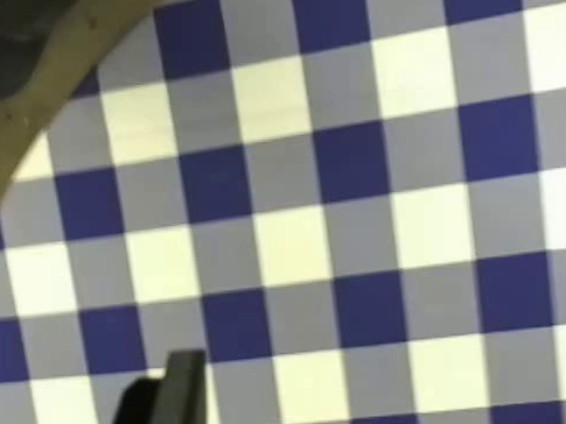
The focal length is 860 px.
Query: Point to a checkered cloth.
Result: <462, 112>
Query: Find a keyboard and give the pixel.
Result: Not in the image
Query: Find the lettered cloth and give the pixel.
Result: Not in the image
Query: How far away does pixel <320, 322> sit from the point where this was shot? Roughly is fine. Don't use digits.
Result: Fifty centimetres
